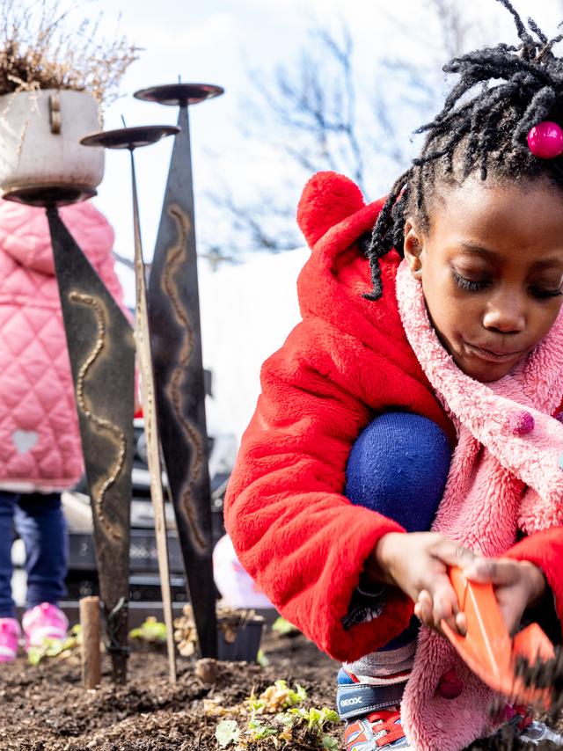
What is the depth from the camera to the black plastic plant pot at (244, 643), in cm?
371.7
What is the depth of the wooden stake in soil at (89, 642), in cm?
323.6
